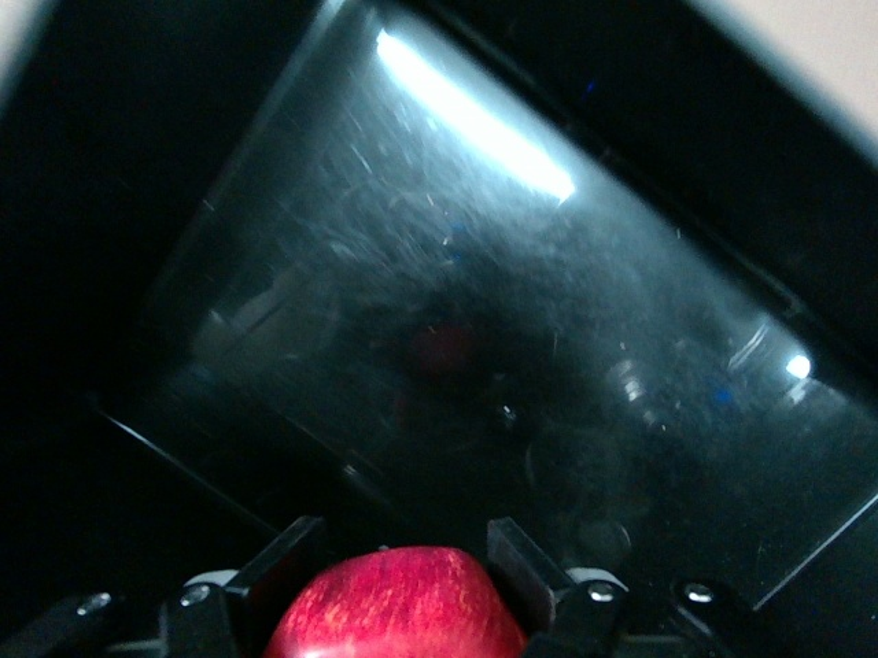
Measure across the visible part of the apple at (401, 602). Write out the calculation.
True size: about 4.4 cm
Edge pixels: (294, 602), (502, 602)
Size in pixels = 502 - 294 = 208 px
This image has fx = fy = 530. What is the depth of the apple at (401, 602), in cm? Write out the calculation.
Depth = focal length * true size / size in pixels = 530 * 4.4 / 208 = 11.2 cm
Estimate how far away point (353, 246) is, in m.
0.21
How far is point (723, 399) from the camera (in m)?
0.22
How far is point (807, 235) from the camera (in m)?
0.15
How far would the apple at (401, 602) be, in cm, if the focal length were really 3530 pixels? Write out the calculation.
Depth = focal length * true size / size in pixels = 3530 * 4.4 / 208 = 74.7 cm
